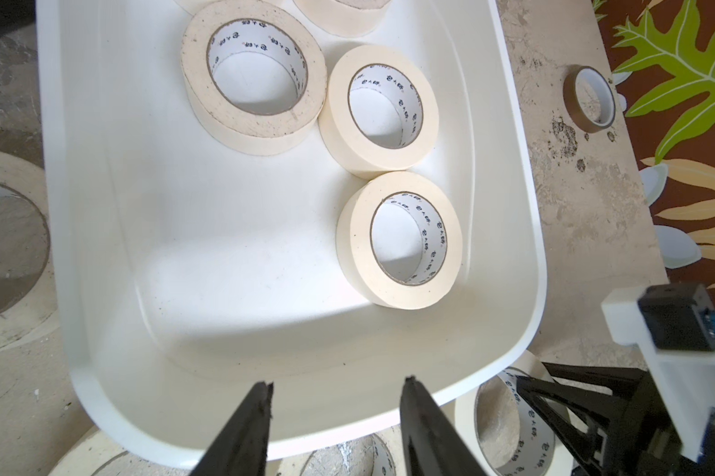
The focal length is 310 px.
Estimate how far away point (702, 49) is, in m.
0.460
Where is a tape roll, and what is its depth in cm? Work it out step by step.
Pixel: (240, 24)
Edges: (187, 90), (324, 60)
Apparent size = sqrt((324 - 187)**2 + (90 - 60)**2) = 140 px
Real size ~ 11.6 cm
Distance from the camera = focal length * real size / apparent size = 310 * 11.6 / 140 = 25.7 cm
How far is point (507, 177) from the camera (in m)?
0.274
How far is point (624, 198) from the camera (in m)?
0.459
